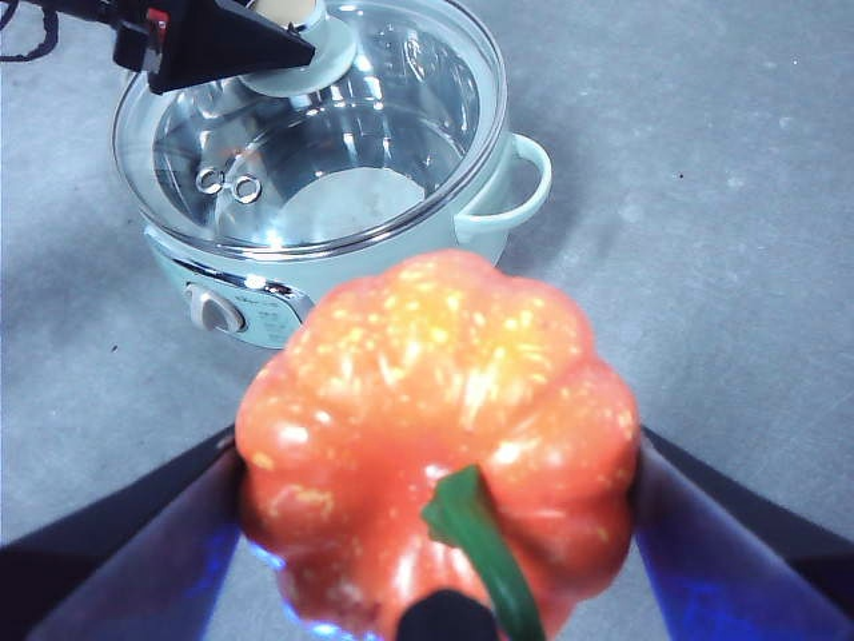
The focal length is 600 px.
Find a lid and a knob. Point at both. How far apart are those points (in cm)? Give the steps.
Lid: at (238, 170), depth: about 46.8 cm
Knob: at (211, 310), depth: about 35.5 cm
Offset in the image plane: about 11.2 cm
Depth offset = 46.8 - 35.5 = 11.3 cm
Straight-line distance = sqrt(offset in the image plane^2 + depth offset^2) = sqrt(11.2^2 + 11.3^2) = 15.9 cm
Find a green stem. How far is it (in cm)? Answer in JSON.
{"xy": [458, 514], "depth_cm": 8.8}
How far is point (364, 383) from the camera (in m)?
0.10
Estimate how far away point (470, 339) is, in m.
0.10
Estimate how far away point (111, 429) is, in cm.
42.3
